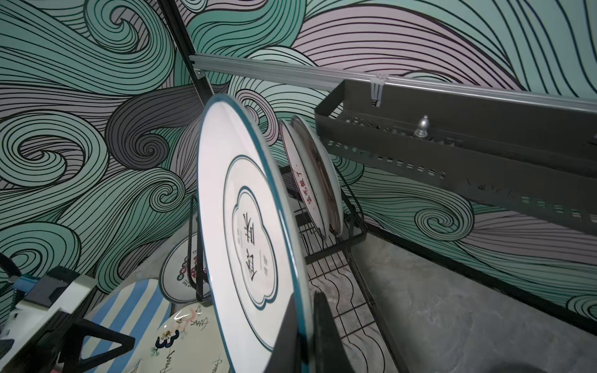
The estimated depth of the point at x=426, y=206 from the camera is 50.5 cm.
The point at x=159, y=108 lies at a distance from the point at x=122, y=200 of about 25.9 cm.
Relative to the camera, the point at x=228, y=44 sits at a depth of 51.8 cm.
